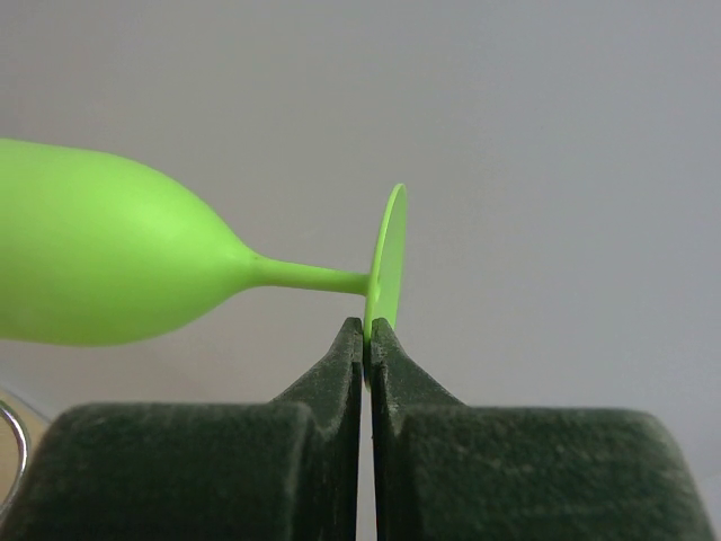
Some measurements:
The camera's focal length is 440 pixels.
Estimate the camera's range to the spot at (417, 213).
Approx. 40.3 cm.
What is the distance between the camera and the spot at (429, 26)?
Approx. 33.1 cm.
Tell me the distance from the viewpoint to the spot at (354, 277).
Approx. 16.5 cm.
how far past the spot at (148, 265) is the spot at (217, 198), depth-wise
Approx. 24.2 cm.
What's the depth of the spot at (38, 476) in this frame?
Approx. 3.2 cm.
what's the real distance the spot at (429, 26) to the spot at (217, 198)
Approx. 22.5 cm.
